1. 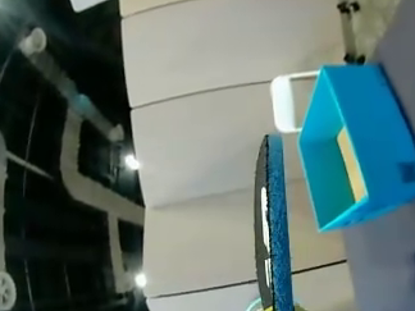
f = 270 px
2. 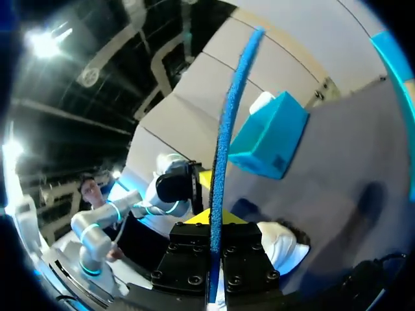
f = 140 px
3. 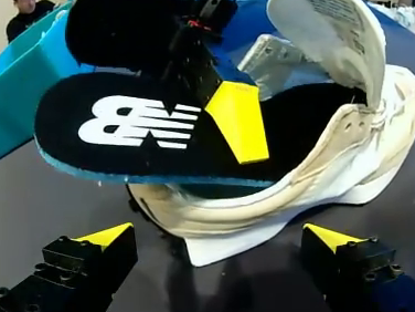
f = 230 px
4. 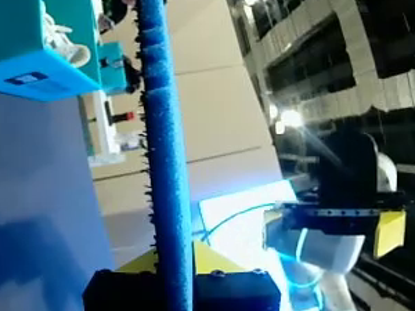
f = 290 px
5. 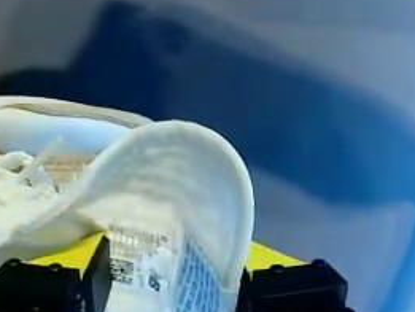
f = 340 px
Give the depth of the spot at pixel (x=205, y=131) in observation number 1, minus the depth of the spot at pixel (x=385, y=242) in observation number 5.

1.77 metres.

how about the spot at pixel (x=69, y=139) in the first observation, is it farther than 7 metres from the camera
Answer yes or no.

No.

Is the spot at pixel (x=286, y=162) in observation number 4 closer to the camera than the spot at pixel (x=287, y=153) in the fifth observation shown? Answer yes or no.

No.

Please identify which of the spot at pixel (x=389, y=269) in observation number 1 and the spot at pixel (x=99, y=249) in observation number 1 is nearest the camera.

The spot at pixel (x=389, y=269) in observation number 1.

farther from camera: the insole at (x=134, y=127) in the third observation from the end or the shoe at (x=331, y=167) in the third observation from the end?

The shoe.

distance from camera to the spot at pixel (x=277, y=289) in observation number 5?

Around 0.08 metres.

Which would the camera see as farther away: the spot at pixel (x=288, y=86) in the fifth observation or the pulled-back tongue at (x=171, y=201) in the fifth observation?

The spot at pixel (x=288, y=86) in the fifth observation.

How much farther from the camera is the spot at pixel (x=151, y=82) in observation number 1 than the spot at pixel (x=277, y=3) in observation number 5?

1.89 metres.

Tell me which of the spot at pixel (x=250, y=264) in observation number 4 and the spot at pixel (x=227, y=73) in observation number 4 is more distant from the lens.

The spot at pixel (x=227, y=73) in observation number 4.

